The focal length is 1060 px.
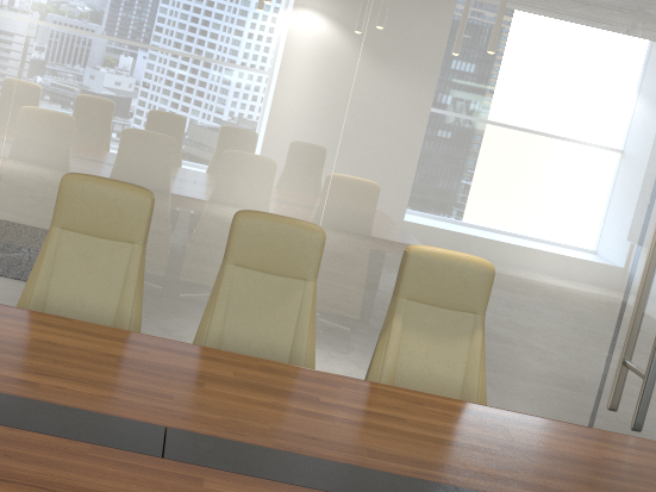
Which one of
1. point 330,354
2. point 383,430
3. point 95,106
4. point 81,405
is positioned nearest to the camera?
point 81,405

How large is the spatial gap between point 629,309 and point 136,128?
3306 millimetres

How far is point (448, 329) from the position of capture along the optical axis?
495cm

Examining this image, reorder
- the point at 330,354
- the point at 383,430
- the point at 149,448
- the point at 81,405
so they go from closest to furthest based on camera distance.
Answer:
the point at 149,448 < the point at 81,405 < the point at 383,430 < the point at 330,354

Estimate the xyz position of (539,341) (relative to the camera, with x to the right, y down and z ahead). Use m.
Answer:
(1.33, 0.60, 6.85)

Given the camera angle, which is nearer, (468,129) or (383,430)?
(383,430)

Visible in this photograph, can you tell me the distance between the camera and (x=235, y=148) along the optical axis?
6424 millimetres

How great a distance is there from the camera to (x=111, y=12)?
20.3 ft

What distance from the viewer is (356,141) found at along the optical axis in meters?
6.50

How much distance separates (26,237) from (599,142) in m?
3.58

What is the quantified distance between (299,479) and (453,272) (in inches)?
80.4

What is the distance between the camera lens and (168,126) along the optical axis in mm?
6355

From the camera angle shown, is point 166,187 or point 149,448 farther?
point 166,187

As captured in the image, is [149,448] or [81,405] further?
[81,405]

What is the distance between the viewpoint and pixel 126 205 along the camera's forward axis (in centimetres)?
464

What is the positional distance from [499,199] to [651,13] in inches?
56.7

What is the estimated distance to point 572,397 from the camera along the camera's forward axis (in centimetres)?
693

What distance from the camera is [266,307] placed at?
4.75 metres

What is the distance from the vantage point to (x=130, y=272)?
466 centimetres

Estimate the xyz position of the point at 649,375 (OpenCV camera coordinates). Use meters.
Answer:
(1.97, 0.79, 6.76)

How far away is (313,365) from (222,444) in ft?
5.21

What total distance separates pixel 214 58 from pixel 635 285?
300cm

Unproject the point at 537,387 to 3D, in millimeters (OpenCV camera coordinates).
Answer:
(1319, 895, 6900)
